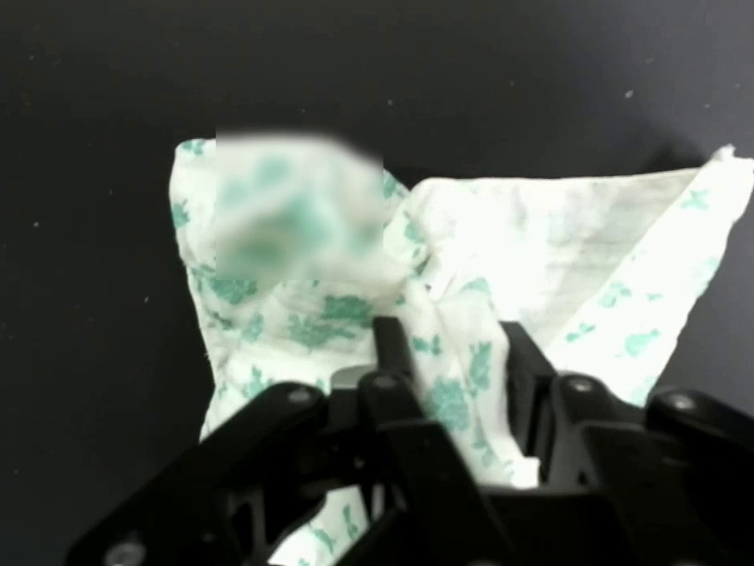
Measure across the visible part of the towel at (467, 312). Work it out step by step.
True size ≈ 15.5 cm
Opposite edges: (195, 306), (686, 318)
Size in the image = √((686 - 195)² + (318 - 306)²) = 491 px
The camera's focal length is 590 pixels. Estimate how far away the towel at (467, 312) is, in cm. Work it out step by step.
Depth = focal length · true size / size in the image = 590 · 15.5 / 491 = 18.6 cm
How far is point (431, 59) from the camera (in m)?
0.176
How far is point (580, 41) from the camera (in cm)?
17.0
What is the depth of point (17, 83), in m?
0.192
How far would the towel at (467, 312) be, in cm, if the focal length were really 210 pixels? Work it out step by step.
Depth = focal length · true size / size in the image = 210 · 15.5 / 491 = 6.6 cm
